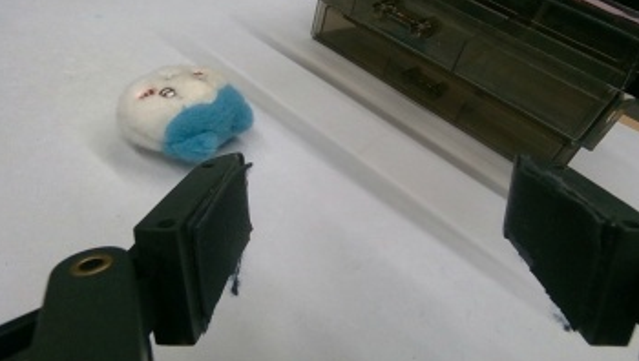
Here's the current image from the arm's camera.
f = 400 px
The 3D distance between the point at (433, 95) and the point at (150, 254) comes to 26.9 cm.
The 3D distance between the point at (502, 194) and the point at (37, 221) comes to 24.9 cm.
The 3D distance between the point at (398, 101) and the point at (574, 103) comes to 14.8 cm.
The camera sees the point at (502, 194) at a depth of 25.2 cm.
